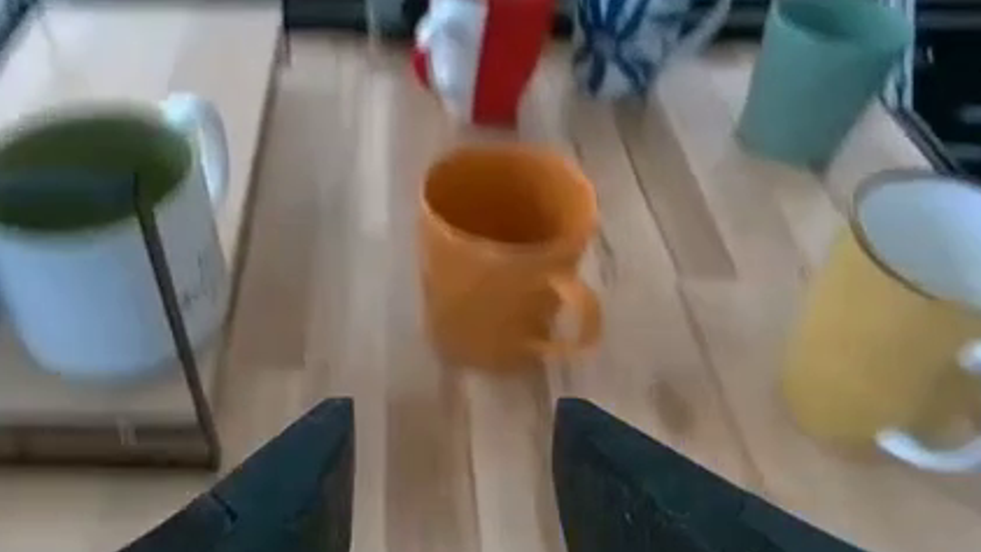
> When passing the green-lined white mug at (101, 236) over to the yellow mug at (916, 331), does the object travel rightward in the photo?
Yes.
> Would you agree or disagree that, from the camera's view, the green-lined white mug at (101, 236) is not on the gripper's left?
Disagree.
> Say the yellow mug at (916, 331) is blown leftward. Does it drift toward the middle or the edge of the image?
The middle.
